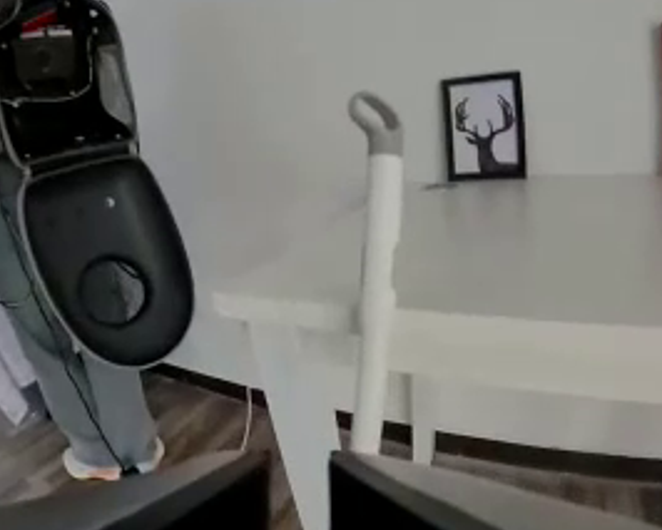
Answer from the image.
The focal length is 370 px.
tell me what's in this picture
a white table with a framed deer picture on it, a white stick with a grey looped end in front of it, and someone in grey pants standing at the left by an open black case.
How far off is the point at (302, 135) from whoever took this picture, in cm? Tell me briefly.
The depth is 85.8 centimeters.
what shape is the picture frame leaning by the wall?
a rectangle
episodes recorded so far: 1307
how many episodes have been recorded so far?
1307 episodes have been recorded so far.
Can you tell how far the spot at (374, 267) is from the camera, in cm? Tell me briefly.
Maybe 22.1 centimeters.
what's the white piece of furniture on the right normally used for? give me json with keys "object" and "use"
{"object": "table", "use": "putting things on or working at"}
Tell me the distance between the camera and the point at (314, 322). In cm, please. Tell me briefly.
Roughly 27.1 centimeters from the viewpoint.
